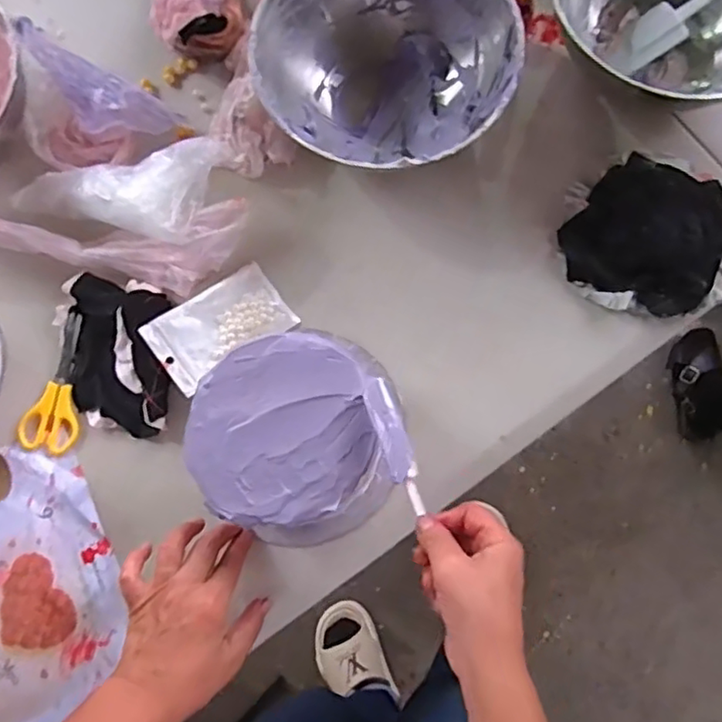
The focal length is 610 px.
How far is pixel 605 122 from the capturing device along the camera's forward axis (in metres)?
0.620

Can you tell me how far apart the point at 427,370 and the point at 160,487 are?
0.274 metres

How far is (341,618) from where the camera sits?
4.031 ft

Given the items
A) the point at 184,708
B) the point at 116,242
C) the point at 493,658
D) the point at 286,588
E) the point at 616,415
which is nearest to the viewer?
the point at 493,658

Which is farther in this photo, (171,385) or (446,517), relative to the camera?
(171,385)

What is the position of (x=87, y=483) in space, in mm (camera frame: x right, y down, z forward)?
(-256, 115, 596)

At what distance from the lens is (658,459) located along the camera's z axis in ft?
4.192

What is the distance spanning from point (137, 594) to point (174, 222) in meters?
0.318

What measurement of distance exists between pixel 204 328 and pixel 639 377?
42.08 inches

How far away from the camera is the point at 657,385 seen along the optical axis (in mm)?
1319

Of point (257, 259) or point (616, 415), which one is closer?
point (257, 259)

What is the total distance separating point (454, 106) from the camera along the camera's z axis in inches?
24.57

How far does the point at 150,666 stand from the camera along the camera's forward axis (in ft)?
1.551

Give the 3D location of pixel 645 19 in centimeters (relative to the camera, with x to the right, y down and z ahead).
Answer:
(29.8, -35.7, 61.3)

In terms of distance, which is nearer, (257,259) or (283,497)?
(283,497)

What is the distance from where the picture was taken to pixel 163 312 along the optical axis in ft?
1.947

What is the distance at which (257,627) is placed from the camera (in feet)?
1.743

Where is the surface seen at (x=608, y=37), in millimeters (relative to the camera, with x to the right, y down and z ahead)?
(266, -347, 632)

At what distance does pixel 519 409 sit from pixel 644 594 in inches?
35.57

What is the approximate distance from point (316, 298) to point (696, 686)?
1195 mm

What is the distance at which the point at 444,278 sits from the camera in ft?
1.999

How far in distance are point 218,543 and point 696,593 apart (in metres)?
1.128

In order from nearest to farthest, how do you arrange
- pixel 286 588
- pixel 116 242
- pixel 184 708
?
1. pixel 184 708
2. pixel 286 588
3. pixel 116 242
